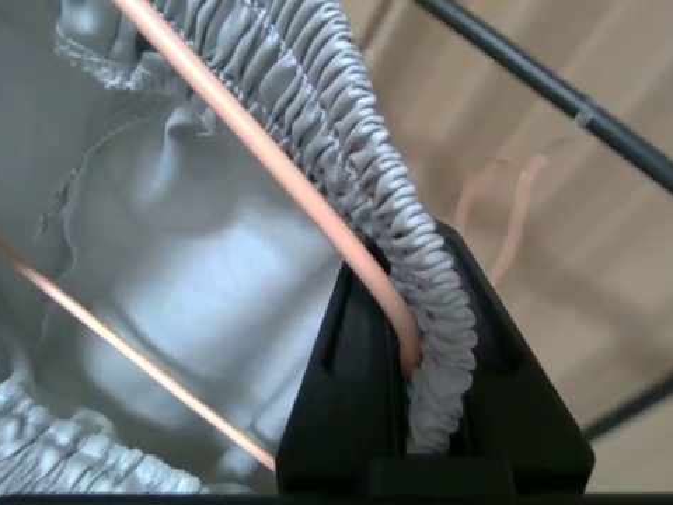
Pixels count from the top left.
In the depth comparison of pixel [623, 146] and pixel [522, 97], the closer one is pixel [623, 146].
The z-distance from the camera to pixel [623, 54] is 55.6 centimeters.
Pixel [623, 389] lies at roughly 76.1 centimeters from the camera.
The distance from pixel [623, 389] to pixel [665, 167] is 55.9 centimeters.
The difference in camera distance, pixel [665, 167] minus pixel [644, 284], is -30.6 centimeters.
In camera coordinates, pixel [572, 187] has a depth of 65.8 centimeters.
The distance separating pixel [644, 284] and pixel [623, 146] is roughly 39.6 centimeters.
